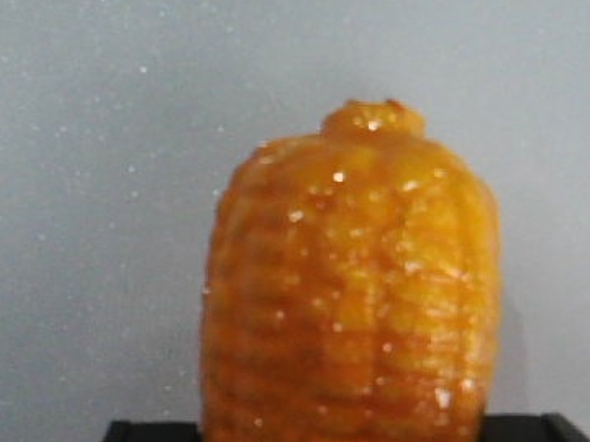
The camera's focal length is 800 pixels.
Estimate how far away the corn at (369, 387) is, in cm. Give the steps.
Real size ≈ 3.7 cm
Edge pixels: (202, 387), (487, 387)
Apparent size = 487 − 202 = 285 px
Distance = focal length × real size / apparent size = 800 × 3.7 / 285 = 10.4 cm
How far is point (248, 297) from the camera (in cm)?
10.1
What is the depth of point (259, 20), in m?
0.149
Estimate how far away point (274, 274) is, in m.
0.099
